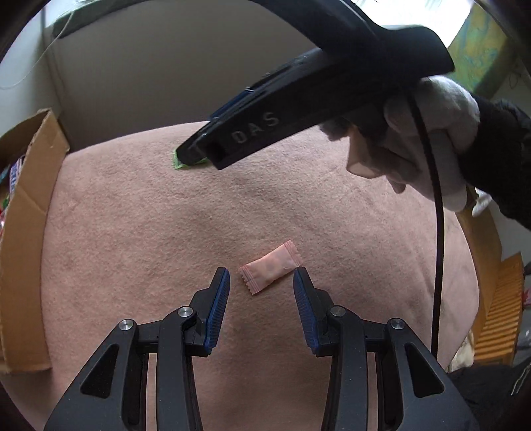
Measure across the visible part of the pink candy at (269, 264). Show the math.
Real size ≈ 2.1 cm
Edges: (265, 255), (278, 279)
Apparent size = sqrt((278 - 265)^2 + (279 - 255)^2) = 27 px
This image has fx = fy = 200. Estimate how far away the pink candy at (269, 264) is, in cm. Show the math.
Distance = focal length * real size / apparent size = 200 * 2.1 / 27 = 15.6 cm
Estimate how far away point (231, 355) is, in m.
0.12
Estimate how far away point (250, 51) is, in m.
0.46
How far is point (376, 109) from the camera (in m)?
0.07
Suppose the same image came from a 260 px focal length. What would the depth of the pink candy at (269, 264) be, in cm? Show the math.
Distance = focal length * real size / apparent size = 260 * 2.1 / 27 = 20.2 cm
